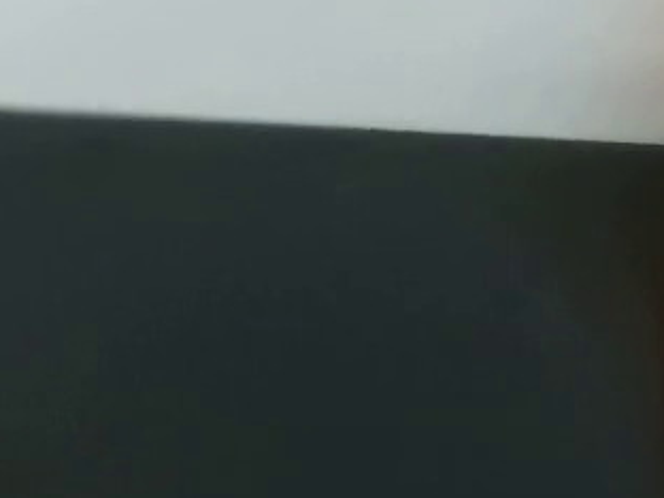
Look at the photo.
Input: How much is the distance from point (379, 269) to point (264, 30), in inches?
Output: It's about 5.0 in.
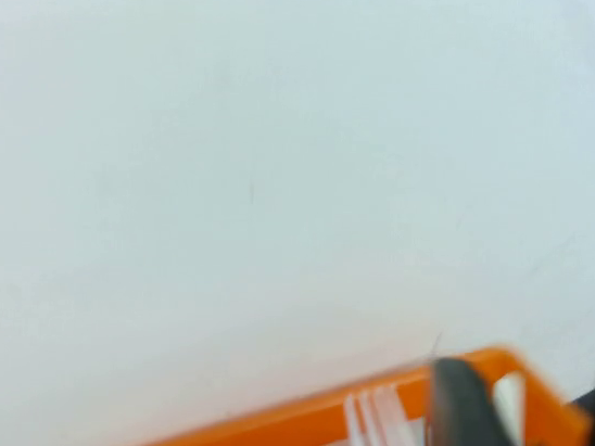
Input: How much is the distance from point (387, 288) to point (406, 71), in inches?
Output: It's about 3.9 in.
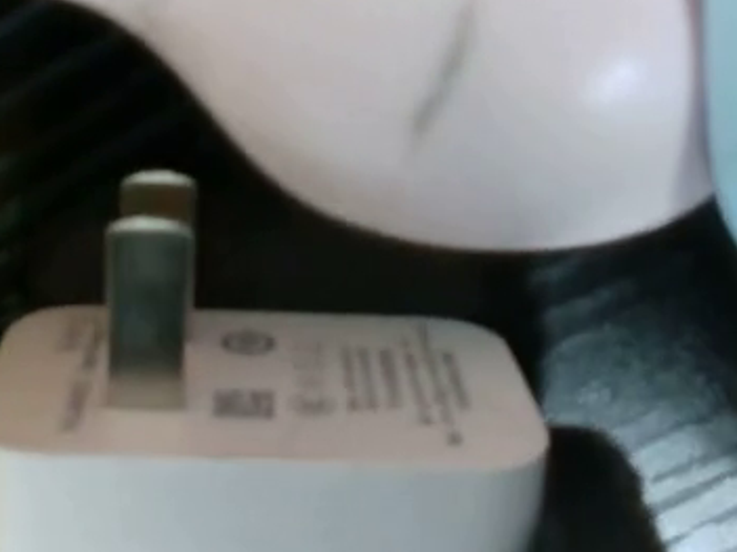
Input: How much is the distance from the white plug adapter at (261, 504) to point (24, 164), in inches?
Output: It's about 1.7 in.
